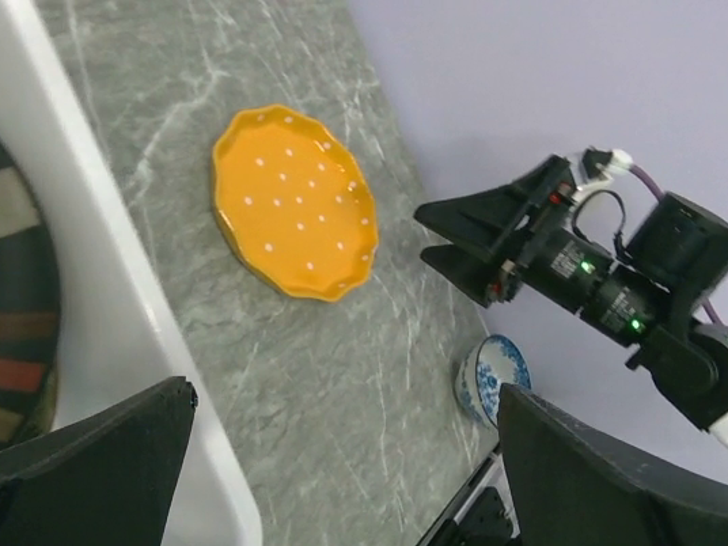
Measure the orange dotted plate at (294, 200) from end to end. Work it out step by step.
True size ≈ 19.2 cm
Edges: (237, 114), (348, 289)
Size in pixels = √((348 − 237)² + (289 − 114)²) = 207 px
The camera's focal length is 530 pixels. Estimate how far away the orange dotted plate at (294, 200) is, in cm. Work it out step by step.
Distance = focal length × true size / size in pixels = 530 × 19.2 / 207 = 49.2 cm
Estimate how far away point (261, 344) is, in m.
0.47
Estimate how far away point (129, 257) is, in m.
0.23
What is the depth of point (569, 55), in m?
0.58
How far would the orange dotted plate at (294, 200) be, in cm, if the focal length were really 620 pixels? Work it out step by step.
Distance = focal length × true size / size in pixels = 620 × 19.2 / 207 = 57.5 cm
